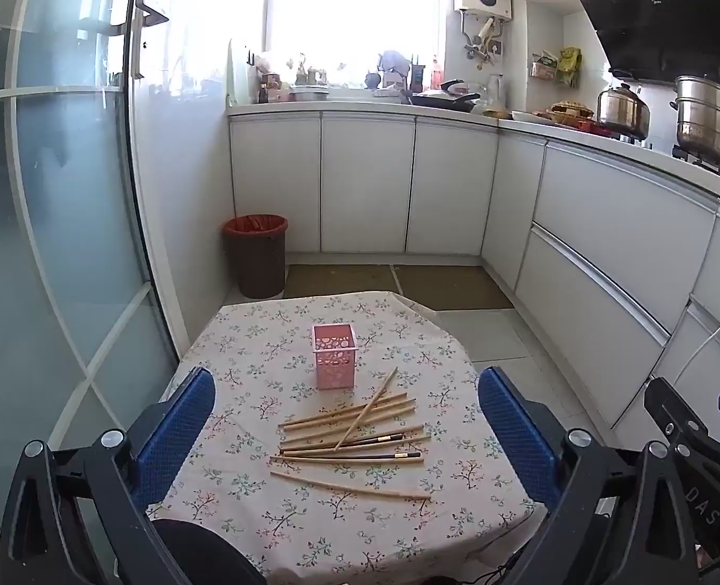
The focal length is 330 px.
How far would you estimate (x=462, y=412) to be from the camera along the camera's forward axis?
541 millimetres

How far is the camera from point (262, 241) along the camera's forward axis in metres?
1.176

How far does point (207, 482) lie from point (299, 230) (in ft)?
3.989

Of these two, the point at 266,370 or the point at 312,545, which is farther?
the point at 266,370

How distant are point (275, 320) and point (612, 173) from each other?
38.59 inches

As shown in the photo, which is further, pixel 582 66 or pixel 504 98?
pixel 504 98

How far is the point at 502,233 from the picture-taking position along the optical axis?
135.1cm

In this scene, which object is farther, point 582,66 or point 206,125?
point 582,66

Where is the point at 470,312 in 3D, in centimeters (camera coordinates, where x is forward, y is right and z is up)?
(128.9, 45.8, -8.5)

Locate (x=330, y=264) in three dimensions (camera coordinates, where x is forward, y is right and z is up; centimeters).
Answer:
(158.5, -14.5, 13.5)

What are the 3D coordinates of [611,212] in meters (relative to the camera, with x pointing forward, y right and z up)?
(0.673, 0.693, 0.212)

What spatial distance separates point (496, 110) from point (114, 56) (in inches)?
66.89

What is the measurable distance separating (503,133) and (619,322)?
968 mm

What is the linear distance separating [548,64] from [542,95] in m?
0.198

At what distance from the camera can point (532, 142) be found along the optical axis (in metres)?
1.016

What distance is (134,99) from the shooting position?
0.381m

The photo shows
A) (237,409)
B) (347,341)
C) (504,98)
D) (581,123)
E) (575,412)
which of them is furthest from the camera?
(504,98)

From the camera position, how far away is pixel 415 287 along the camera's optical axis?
1442 mm

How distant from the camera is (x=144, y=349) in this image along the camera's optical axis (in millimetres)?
505

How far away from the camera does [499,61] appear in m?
1.490

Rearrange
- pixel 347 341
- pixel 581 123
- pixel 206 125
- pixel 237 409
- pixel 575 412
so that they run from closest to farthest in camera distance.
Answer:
pixel 237 409 < pixel 347 341 < pixel 575 412 < pixel 206 125 < pixel 581 123

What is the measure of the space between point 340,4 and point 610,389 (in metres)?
2.287

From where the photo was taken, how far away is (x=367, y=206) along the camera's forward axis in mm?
1423
